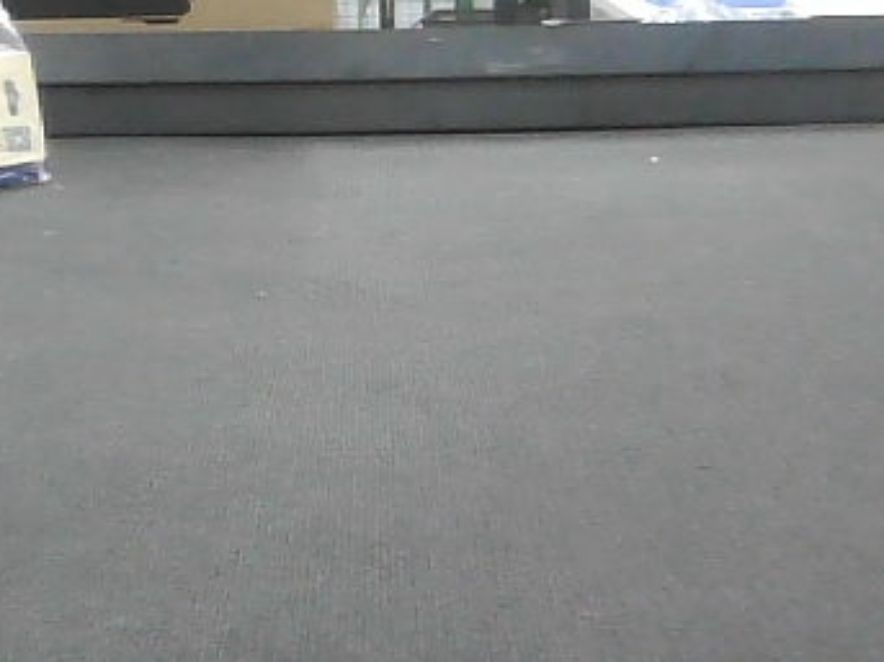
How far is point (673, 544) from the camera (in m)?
0.392
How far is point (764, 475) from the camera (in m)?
0.432
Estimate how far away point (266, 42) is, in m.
0.989
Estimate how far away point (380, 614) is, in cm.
35.9
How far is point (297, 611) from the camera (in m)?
0.361
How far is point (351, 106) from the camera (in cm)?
100.0
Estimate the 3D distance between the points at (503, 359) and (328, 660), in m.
0.241
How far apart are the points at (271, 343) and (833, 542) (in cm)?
27.4
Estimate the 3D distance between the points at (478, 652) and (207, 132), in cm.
75.7
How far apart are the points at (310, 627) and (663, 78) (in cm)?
75.4
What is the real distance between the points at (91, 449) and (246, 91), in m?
0.606
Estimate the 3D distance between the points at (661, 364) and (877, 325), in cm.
11.5
